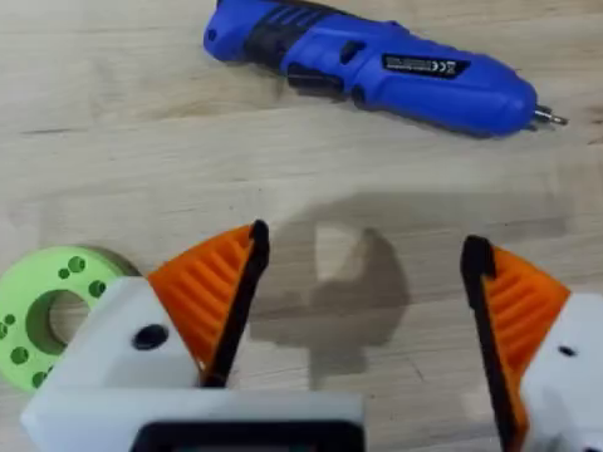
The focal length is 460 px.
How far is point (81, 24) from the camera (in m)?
0.30
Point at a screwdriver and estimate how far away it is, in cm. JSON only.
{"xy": [368, 63], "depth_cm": 26.8}
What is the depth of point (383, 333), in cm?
29.3
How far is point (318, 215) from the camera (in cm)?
29.8
